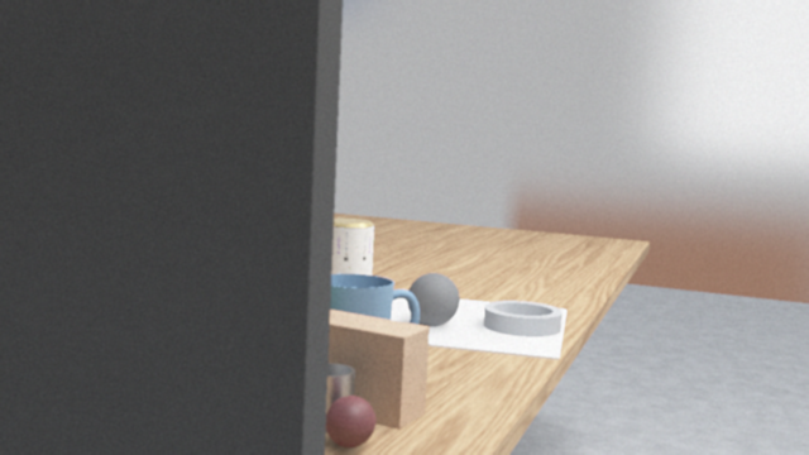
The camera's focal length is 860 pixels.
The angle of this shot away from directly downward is 83°.
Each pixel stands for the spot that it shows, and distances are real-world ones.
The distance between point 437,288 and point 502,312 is 0.09 m.
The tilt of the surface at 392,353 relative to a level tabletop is 90°.
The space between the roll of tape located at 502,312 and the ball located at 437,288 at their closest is 0.03 m.
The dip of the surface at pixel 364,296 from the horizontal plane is 89°.
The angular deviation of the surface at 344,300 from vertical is 1°.
